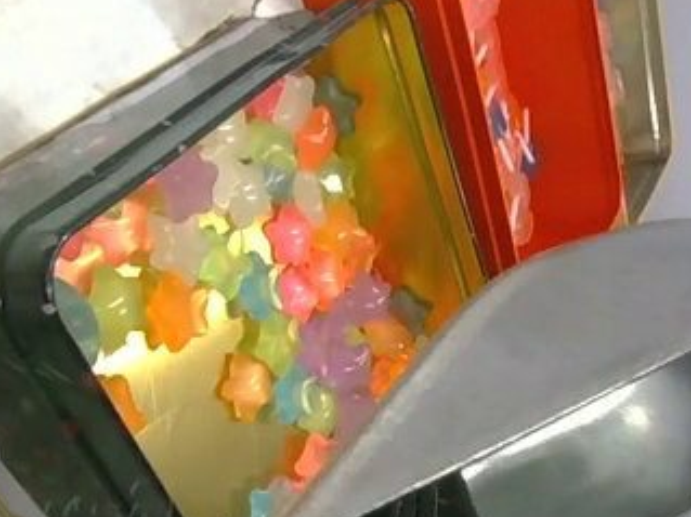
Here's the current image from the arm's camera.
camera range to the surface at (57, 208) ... 0.165 meters
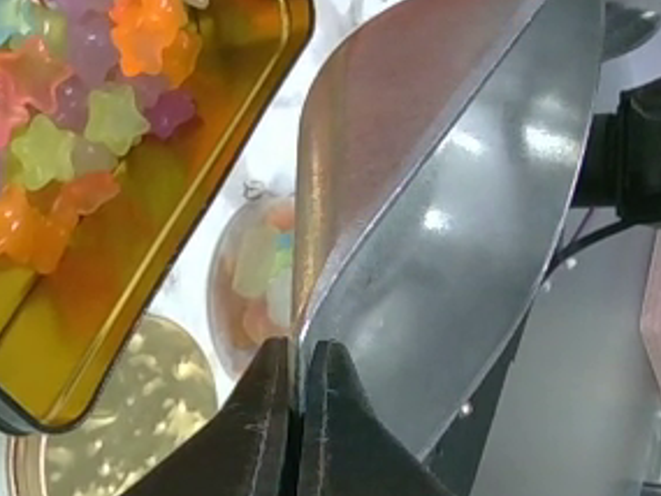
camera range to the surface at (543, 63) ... 0.207 meters
